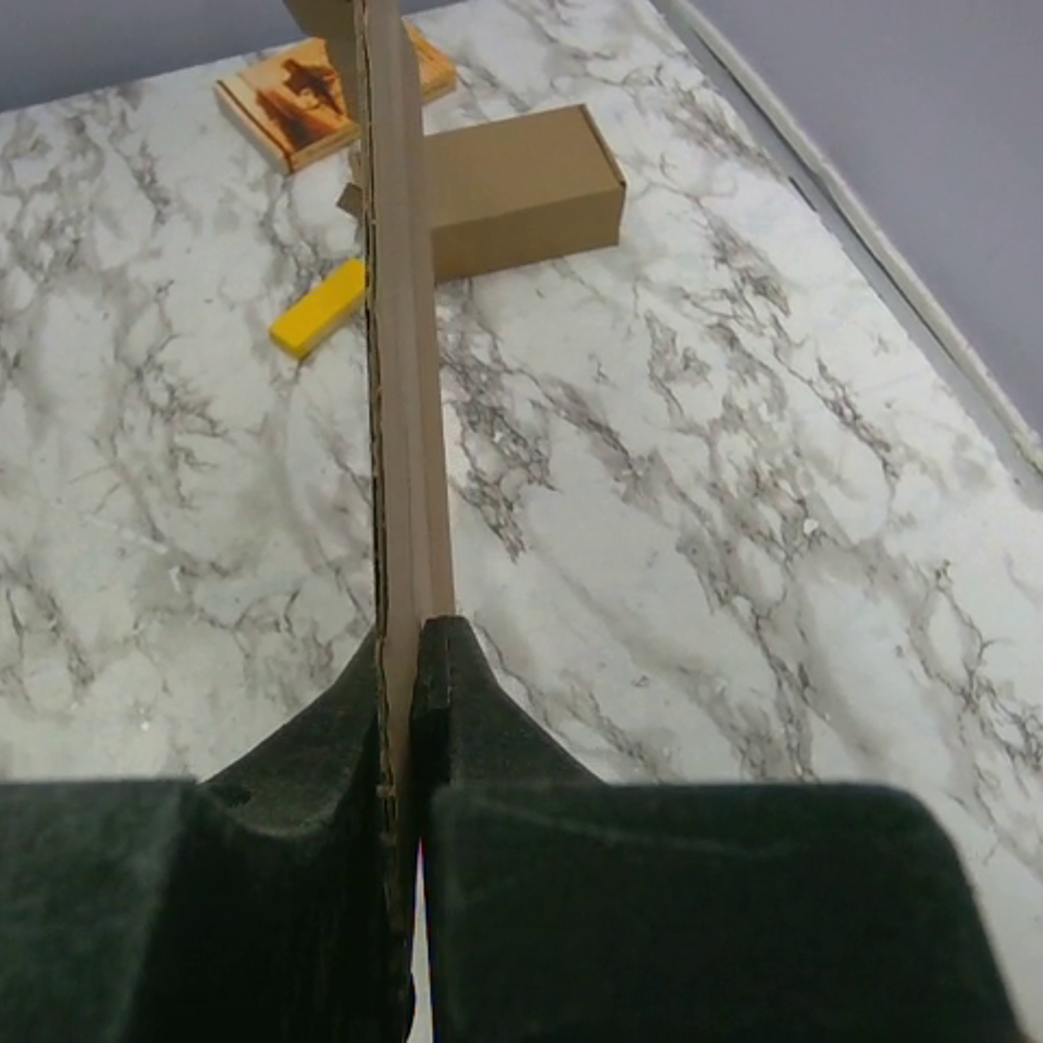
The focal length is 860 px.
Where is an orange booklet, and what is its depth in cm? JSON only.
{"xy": [285, 103], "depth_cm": 69.3}
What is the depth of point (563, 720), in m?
0.480
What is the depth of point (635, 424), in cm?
56.8
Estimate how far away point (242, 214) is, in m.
0.664
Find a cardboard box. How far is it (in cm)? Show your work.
Location: (526, 190)
Endpoints: (507, 121), (537, 261)
Apparent span = √((537 − 507)² + (261 − 121)²) = 143 px
True span ≈ 10.6 cm
Depth = focal length × true span / apparent span = 860 × 10.6 / 143 = 63.7 cm
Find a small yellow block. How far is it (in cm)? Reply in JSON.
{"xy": [333, 303], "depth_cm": 60.2}
